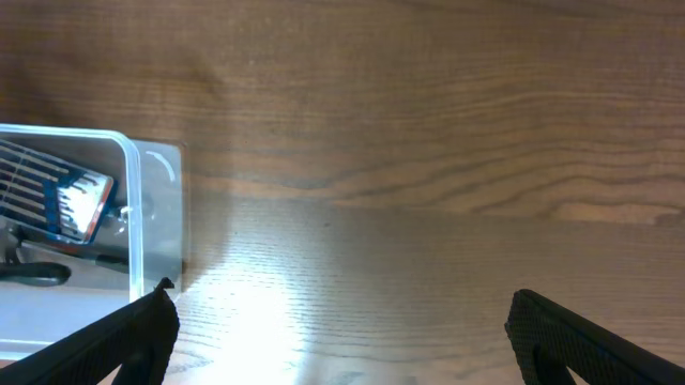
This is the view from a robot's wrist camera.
the container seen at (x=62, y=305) lateral side vs the fingertips:
left
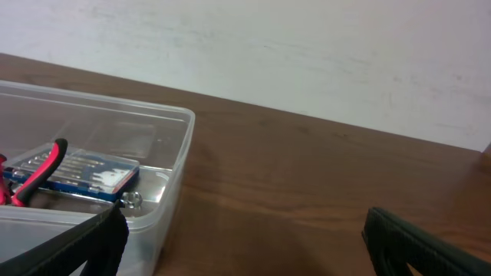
the container seen at (x=132, y=129) lateral side vs the fingertips:
left
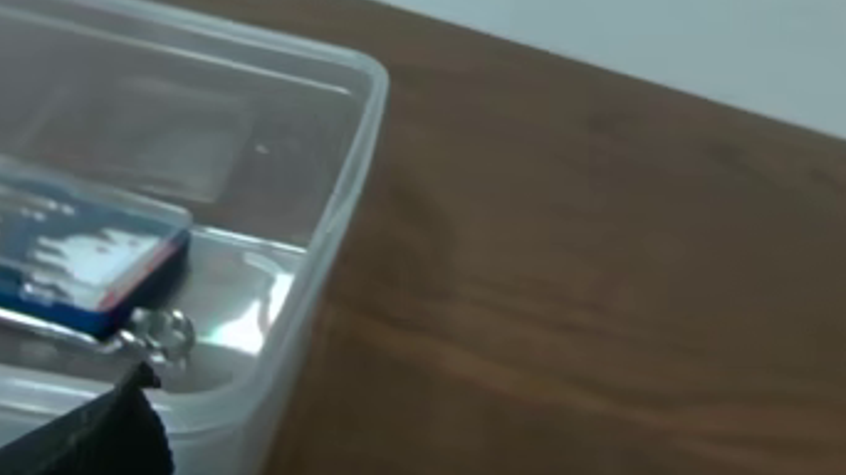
the container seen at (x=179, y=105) lateral side vs the fingertips:
left
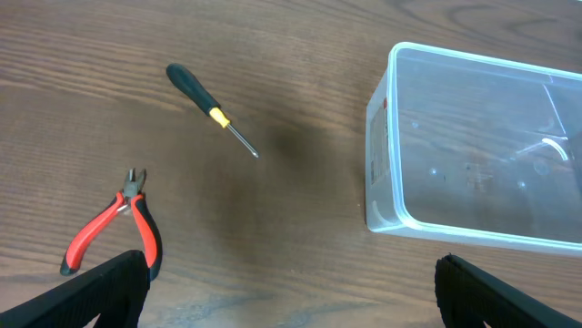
the black-and-yellow screwdriver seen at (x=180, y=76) lateral side vs the fingertips:
left
